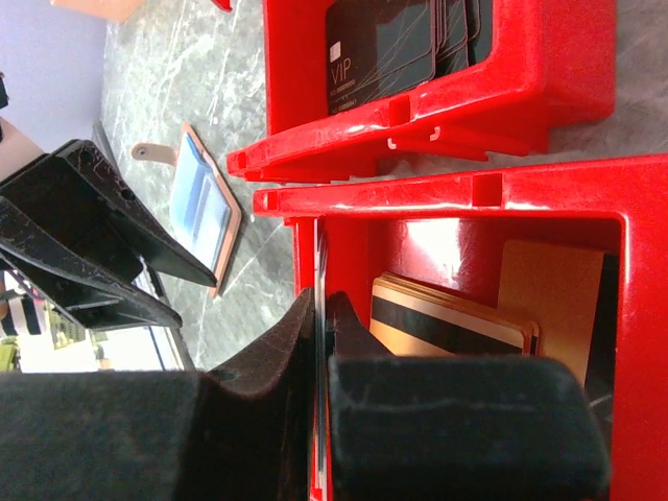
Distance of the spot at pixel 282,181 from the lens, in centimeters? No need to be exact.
18

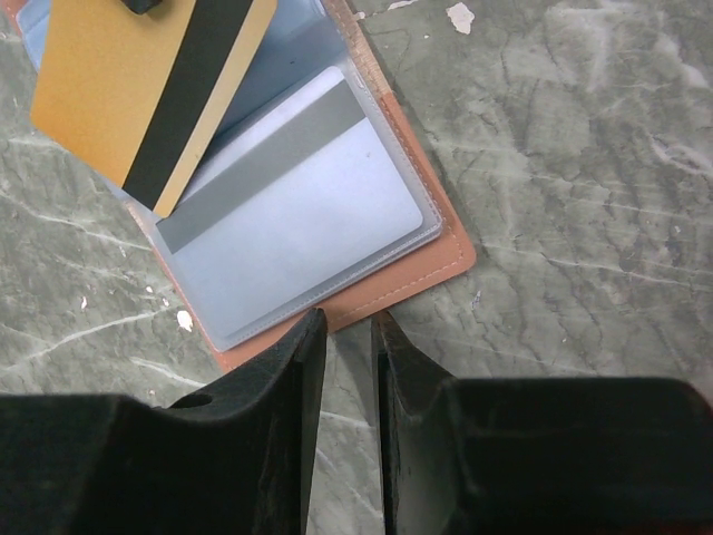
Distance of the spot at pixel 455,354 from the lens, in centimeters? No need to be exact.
15

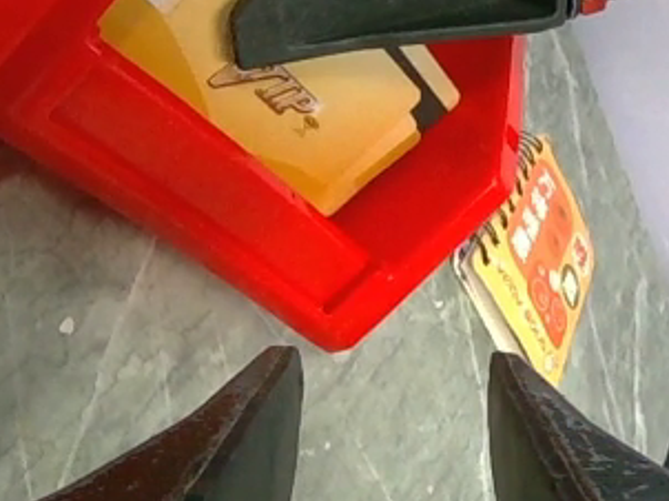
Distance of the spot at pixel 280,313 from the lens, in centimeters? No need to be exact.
23

